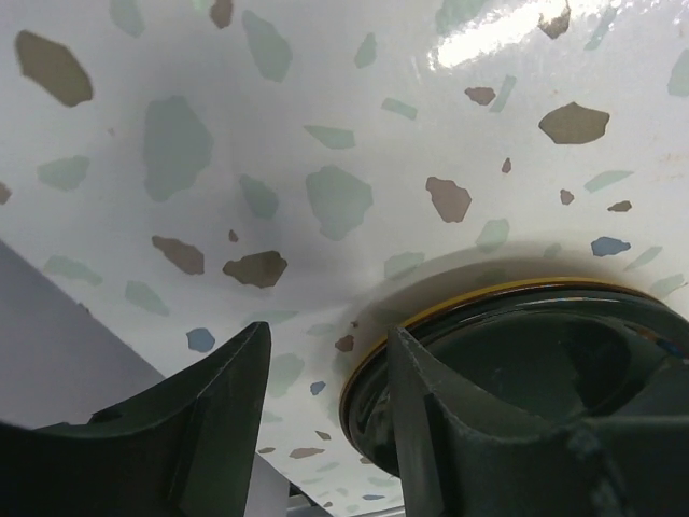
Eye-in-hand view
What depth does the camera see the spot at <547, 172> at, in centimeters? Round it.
About 13 centimeters.
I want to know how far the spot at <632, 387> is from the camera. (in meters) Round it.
About 0.19 meters.
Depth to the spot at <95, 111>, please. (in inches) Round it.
About 4 inches.
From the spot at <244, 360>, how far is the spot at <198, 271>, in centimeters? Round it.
About 6 centimeters.
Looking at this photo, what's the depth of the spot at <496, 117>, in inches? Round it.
About 5 inches.
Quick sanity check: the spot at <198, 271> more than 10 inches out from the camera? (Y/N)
N.
